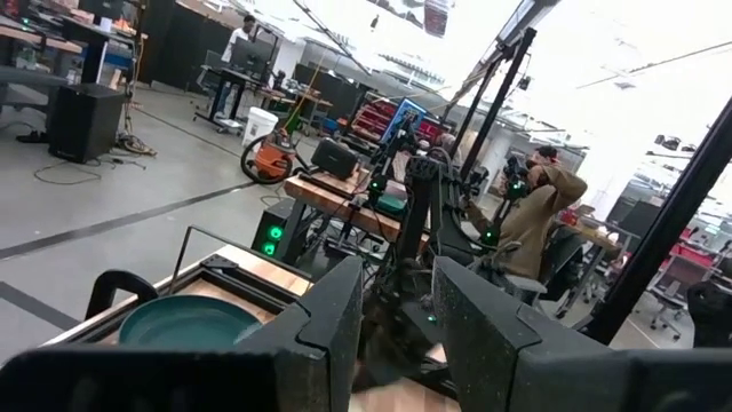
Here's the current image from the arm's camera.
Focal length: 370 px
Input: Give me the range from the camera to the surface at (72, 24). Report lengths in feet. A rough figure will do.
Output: 11 ft
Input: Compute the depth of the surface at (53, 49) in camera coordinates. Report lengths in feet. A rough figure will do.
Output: 10 ft
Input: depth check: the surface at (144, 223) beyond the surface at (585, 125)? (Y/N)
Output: N
